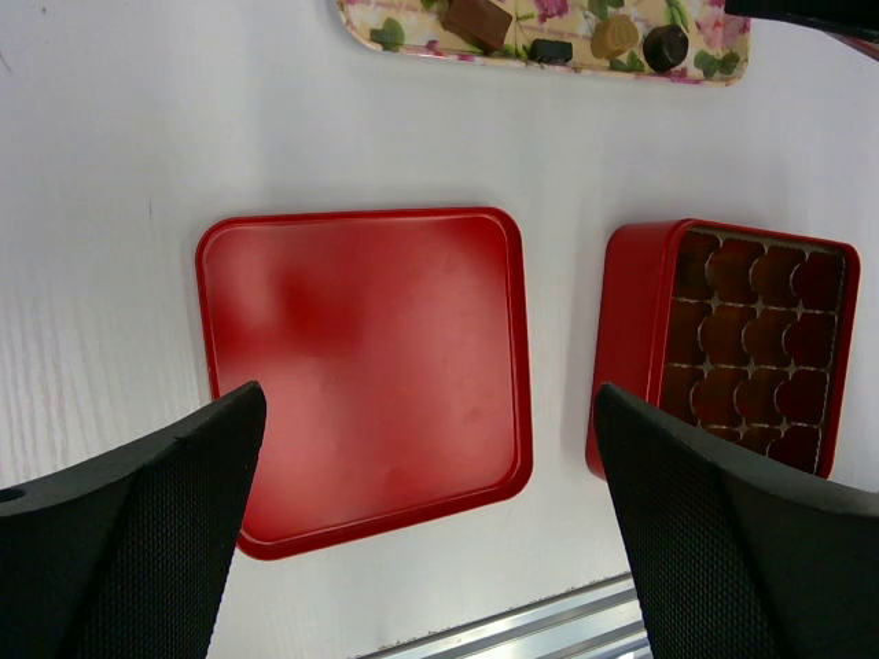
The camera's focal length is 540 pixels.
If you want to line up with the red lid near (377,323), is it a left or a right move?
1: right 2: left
2
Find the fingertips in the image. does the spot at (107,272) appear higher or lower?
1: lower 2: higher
2
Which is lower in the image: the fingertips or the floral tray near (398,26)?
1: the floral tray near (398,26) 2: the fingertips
2
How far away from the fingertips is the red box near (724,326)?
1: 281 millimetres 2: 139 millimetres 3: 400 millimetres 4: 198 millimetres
1
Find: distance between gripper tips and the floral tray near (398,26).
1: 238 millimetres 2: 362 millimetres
1
